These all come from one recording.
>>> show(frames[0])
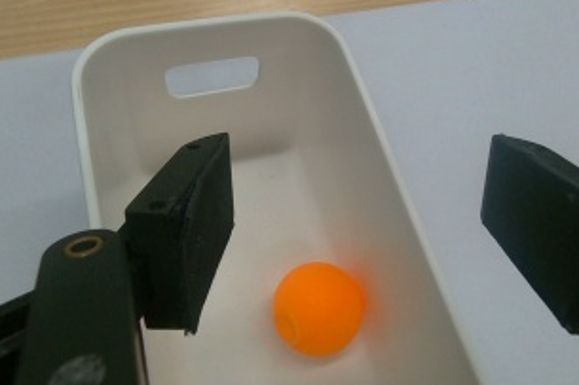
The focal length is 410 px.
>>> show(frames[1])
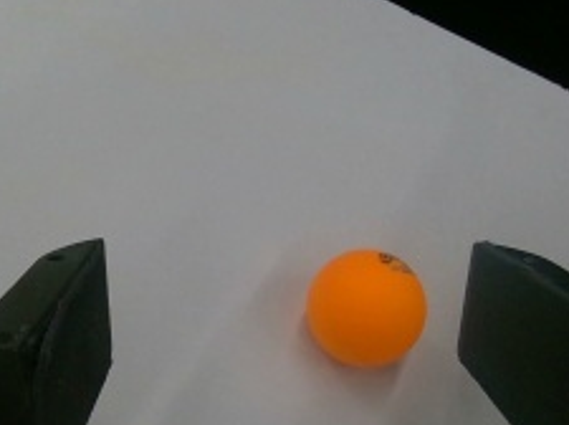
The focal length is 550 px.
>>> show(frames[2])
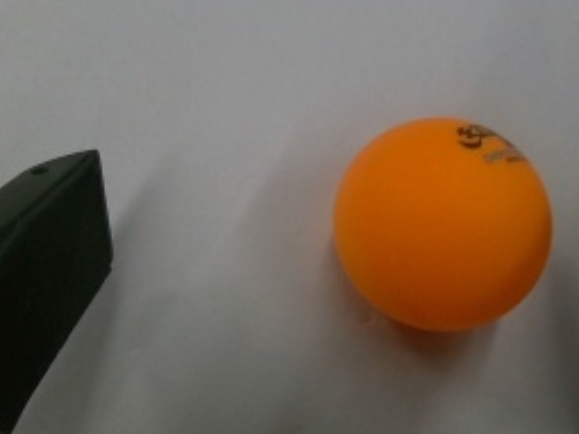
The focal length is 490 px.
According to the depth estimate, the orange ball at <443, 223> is 8.0 centimeters from the camera.
